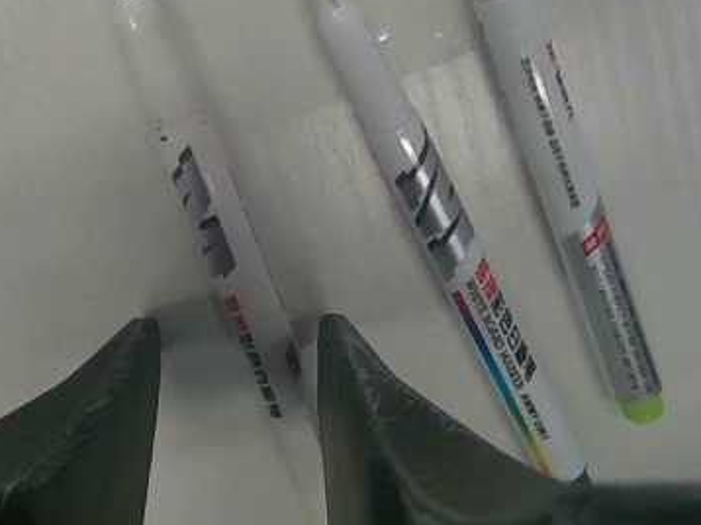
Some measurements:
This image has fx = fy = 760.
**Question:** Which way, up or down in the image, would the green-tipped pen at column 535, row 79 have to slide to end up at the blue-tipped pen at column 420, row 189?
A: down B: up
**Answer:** A

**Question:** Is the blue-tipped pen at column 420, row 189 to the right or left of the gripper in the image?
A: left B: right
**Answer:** B

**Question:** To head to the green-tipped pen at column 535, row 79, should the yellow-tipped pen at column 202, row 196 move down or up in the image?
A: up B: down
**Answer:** A

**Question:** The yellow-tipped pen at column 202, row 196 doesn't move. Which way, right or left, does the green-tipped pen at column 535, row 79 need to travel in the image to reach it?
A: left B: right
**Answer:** A

